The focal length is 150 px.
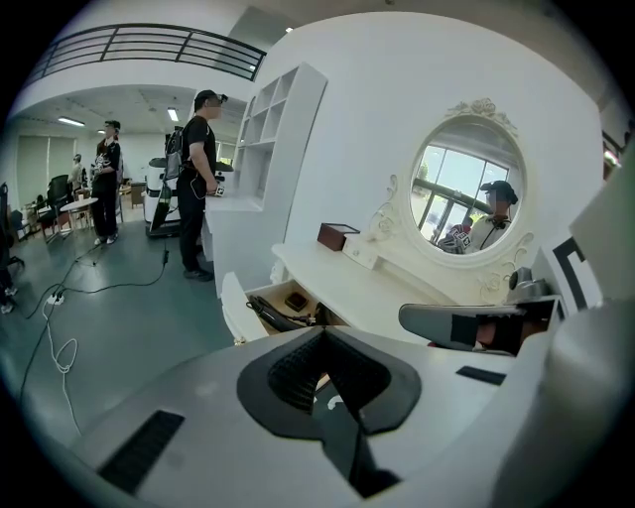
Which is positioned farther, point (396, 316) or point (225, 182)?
point (225, 182)

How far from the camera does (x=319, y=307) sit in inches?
18.31

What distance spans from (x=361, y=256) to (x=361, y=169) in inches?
18.52

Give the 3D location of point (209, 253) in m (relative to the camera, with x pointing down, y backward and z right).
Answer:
(-0.005, -1.312, -1.101)

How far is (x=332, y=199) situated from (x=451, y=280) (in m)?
0.735

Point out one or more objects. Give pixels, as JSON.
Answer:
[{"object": "balcony railing", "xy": [149, 45]}]

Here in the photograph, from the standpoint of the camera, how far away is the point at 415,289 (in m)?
0.559

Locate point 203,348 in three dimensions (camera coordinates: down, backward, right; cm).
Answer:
(59.3, -70.5, -72.1)

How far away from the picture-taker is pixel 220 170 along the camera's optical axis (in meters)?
1.691

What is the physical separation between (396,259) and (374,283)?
13.8 cm

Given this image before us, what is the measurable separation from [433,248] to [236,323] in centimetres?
69.0

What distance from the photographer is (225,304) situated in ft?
1.044

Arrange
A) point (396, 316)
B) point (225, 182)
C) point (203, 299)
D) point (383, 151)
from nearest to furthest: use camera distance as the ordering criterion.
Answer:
point (396, 316)
point (383, 151)
point (203, 299)
point (225, 182)

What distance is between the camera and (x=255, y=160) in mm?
1282

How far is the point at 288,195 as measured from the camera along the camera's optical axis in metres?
1.097

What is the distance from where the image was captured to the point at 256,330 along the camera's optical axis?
0.276 meters

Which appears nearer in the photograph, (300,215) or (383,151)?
(383,151)

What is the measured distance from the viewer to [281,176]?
977 millimetres
